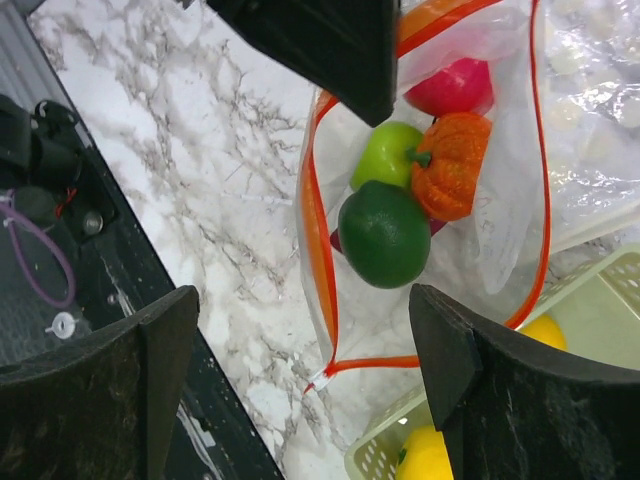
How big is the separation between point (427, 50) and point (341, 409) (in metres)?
0.35

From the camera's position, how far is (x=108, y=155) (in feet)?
1.67

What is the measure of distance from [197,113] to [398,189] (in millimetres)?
299

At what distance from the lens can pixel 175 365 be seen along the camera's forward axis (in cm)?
12.1

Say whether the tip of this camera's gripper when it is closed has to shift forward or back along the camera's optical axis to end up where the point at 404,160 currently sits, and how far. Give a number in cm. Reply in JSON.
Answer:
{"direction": "forward", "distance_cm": 17.9}

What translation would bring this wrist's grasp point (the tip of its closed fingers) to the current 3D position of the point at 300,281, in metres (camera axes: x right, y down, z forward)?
(-0.017, 0.025, 0.285)

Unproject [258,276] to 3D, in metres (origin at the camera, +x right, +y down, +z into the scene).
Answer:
(-0.071, 0.039, 0.445)

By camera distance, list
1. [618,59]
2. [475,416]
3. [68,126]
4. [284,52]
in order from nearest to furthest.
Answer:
[475,416]
[284,52]
[618,59]
[68,126]

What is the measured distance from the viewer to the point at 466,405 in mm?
94

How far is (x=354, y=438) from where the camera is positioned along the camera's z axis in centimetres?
40.5

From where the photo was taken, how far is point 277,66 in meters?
0.46

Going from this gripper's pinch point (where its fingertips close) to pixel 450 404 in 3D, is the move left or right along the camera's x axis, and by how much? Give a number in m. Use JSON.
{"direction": "right", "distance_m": 0.041}

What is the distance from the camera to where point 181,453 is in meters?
0.45

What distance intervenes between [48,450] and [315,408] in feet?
1.25

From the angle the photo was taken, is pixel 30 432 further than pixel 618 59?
No

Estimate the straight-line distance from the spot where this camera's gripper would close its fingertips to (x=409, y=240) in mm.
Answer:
157

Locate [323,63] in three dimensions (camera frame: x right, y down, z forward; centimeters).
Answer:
(0.1, -7.1, 15.6)

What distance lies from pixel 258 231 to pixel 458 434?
1.216 ft

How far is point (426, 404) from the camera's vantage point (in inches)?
14.91

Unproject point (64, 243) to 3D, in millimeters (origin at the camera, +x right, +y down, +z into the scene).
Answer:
(-336, 2, 509)

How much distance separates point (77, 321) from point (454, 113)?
1.628 ft

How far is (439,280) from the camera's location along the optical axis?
398mm

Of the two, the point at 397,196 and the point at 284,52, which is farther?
the point at 397,196

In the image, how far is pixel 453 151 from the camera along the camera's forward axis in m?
0.27

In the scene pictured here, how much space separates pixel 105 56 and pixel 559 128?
1.836ft

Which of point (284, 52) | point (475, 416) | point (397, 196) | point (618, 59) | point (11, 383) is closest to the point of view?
point (11, 383)

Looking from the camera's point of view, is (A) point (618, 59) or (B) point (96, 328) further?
(B) point (96, 328)
